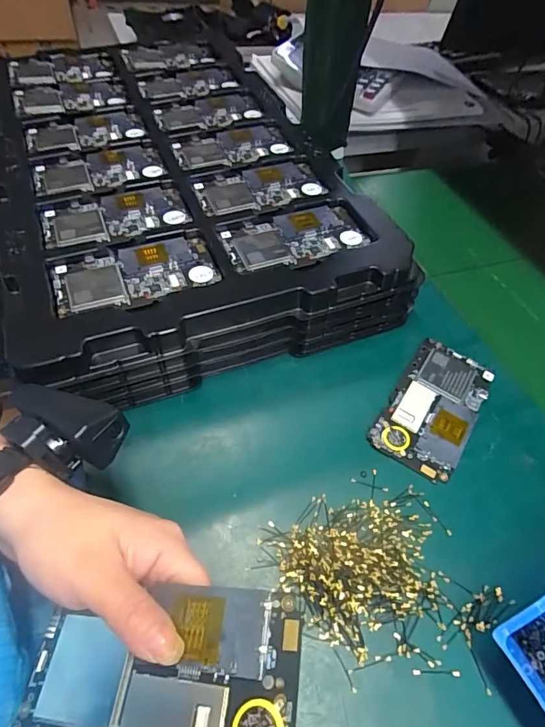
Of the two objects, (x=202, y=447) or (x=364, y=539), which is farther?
(x=202, y=447)

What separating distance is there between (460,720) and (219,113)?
0.600 m

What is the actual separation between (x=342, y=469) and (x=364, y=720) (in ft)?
0.485

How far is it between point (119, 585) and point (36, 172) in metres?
0.423

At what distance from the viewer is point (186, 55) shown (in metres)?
0.616

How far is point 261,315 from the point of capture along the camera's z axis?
0.349 meters

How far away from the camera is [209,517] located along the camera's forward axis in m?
0.299

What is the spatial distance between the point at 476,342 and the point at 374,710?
0.303m

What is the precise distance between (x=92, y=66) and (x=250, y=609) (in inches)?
26.60

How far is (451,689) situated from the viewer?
24.4cm

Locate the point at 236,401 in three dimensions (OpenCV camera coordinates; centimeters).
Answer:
(-2.9, 3.1, 35.9)

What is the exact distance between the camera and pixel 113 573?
0.625ft

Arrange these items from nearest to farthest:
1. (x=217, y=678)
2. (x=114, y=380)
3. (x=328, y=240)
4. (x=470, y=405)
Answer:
(x=217, y=678) < (x=114, y=380) < (x=470, y=405) < (x=328, y=240)

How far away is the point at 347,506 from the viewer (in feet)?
1.006

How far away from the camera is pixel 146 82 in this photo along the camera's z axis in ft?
1.909

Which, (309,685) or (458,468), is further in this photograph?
(458,468)

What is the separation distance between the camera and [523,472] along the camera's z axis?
329 mm

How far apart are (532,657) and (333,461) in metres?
0.165

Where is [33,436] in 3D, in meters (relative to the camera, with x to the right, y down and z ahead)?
(-0.126, 0.039, 0.233)

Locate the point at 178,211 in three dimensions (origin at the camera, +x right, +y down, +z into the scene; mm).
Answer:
(-88, -141, 418)

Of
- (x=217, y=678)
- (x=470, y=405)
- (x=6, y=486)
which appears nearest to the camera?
(x=217, y=678)

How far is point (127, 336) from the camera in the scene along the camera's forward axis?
320 millimetres

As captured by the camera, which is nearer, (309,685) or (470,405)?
(309,685)
